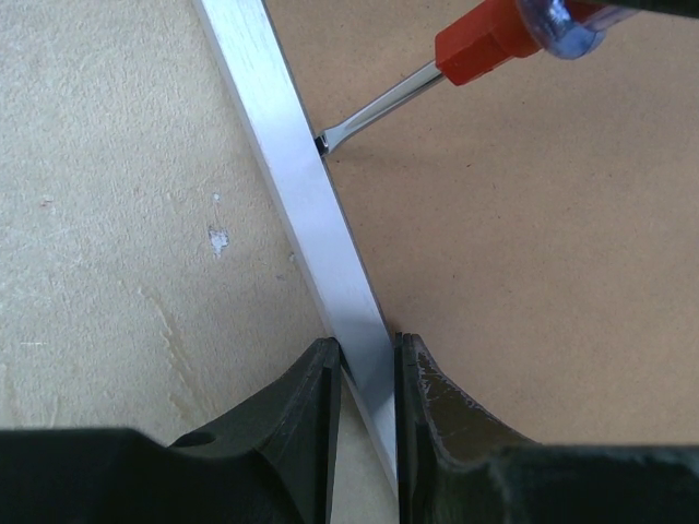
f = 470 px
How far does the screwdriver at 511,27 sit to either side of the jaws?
Right: 2.6 cm
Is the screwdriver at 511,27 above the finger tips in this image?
Yes
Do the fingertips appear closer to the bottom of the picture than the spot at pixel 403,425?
No
